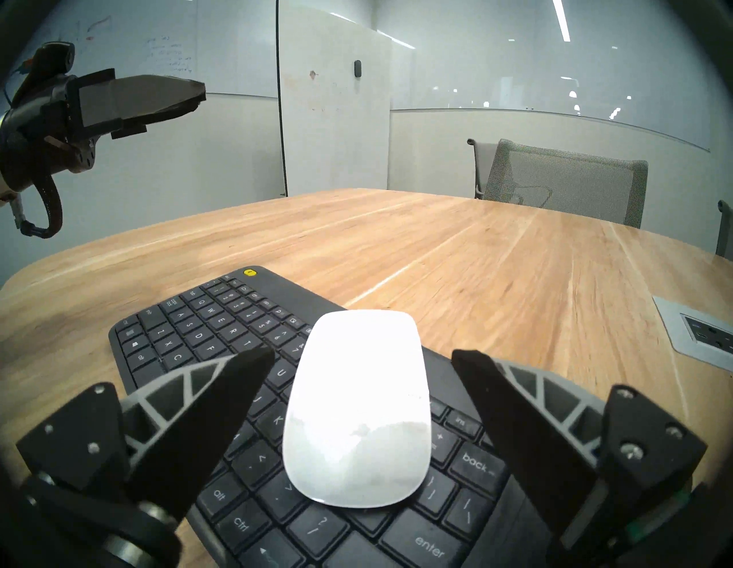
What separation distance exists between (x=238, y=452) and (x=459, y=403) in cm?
10.0

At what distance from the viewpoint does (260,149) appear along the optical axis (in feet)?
6.472

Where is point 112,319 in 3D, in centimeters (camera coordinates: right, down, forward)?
(-22.2, 3.7, 21.5)

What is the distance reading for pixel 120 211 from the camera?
1391 millimetres

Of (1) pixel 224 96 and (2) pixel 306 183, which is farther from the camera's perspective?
(2) pixel 306 183

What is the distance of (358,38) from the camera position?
1.997m

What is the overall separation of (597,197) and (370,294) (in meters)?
0.824

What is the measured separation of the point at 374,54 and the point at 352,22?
13.93 inches

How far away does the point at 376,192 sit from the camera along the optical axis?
34.22 inches

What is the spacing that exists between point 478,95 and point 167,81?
2.779 m

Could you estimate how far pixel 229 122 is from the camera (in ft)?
5.667

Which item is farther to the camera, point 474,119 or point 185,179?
point 474,119

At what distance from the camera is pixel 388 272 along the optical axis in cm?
31.4

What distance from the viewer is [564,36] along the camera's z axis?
160.8 centimetres

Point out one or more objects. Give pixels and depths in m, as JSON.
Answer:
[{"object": "mouse", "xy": [359, 409], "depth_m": 0.103}, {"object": "keyboard", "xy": [221, 329], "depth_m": 0.179}]

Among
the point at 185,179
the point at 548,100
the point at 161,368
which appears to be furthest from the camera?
the point at 548,100

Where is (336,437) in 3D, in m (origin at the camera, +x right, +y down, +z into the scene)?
(-0.009, 0.057, 0.096)

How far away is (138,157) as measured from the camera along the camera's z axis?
1376 millimetres
